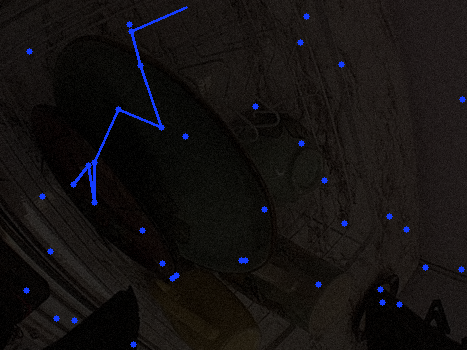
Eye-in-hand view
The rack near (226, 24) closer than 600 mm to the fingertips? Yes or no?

yes

